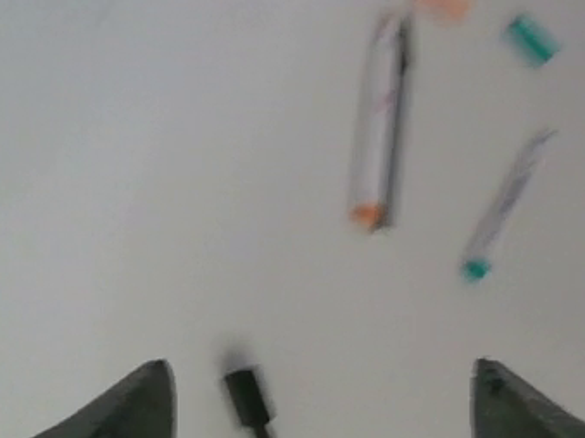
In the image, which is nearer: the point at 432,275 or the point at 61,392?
the point at 61,392

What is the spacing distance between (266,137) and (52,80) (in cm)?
9.3

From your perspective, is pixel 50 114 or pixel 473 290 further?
pixel 473 290

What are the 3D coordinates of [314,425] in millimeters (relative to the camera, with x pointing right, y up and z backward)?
(10, -92, -322)

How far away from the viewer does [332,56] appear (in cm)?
36.5

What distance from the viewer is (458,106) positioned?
40.4 cm

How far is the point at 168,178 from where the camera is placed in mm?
308

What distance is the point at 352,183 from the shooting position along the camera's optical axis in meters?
0.357

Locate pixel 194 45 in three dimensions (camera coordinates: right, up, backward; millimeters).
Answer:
(-41, 73, -326)

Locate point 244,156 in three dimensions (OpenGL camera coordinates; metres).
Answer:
(-0.020, 0.027, -0.329)

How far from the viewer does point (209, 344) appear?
0.304 meters

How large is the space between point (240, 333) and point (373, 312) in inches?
2.81

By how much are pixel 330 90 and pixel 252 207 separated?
2.96 inches

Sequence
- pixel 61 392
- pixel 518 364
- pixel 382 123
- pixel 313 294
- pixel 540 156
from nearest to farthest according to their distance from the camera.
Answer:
pixel 61 392 → pixel 313 294 → pixel 382 123 → pixel 518 364 → pixel 540 156

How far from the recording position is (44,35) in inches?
11.55

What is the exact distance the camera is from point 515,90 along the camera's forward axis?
0.432m

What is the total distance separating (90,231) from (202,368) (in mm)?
70

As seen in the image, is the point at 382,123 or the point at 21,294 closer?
the point at 21,294

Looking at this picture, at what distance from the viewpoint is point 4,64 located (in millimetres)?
284

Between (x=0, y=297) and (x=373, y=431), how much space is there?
173 millimetres

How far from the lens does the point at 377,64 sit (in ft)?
1.240

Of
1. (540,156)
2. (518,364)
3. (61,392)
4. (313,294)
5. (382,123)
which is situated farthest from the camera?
(540,156)

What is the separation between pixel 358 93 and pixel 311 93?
0.027m
